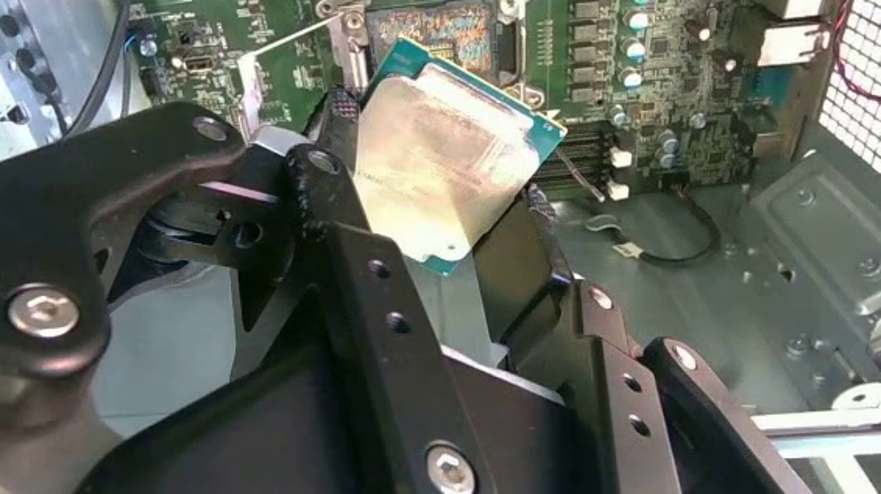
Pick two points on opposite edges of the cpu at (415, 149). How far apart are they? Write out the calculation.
Physical span ~ 4.1 cm
Edge pixels: (359, 117), (510, 205)
Apparent span = sqrt((510 - 359)**2 + (205 - 117)**2) = 175 px
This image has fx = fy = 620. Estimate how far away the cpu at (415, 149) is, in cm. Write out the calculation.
Depth = focal length * physical span / apparent span = 620 * 4.1 / 175 = 14.5 cm
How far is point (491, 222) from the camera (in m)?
0.150
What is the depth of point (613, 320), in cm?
11.3
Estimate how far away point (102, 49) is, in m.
0.306
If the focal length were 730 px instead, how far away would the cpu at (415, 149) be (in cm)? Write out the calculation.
Depth = focal length * physical span / apparent span = 730 * 4.1 / 175 = 17.1 cm
